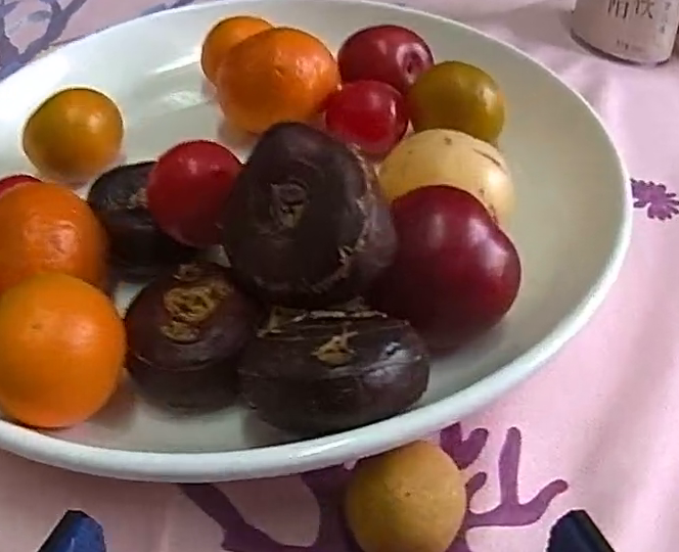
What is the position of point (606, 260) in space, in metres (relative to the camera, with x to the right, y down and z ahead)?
(0.070, -0.006, 0.156)

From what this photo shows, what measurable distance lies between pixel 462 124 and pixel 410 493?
0.463ft

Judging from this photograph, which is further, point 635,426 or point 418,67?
point 418,67

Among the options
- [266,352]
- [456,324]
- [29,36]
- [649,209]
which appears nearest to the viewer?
[266,352]

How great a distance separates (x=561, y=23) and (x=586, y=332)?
0.858 ft

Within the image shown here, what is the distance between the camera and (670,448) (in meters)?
0.16

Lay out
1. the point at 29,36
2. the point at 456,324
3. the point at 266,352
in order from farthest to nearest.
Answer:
1. the point at 29,36
2. the point at 456,324
3. the point at 266,352

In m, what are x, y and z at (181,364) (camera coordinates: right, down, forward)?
(-0.037, 0.020, 0.142)

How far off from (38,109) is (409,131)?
139 millimetres

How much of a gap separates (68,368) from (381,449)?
6.8 cm

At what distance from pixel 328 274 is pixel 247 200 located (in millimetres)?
28

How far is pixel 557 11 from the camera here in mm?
377

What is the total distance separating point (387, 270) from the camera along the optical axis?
143 millimetres

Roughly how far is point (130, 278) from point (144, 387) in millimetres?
52

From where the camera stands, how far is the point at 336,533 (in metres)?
0.14

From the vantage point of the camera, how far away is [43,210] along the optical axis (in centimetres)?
15.6

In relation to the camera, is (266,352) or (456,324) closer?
(266,352)

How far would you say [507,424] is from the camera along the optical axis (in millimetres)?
161

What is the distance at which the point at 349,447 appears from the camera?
0.385ft

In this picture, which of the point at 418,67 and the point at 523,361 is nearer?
the point at 523,361

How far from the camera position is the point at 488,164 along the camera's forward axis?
0.596ft

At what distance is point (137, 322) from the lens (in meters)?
0.15

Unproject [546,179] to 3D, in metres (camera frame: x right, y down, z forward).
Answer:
(0.073, -0.035, 0.213)
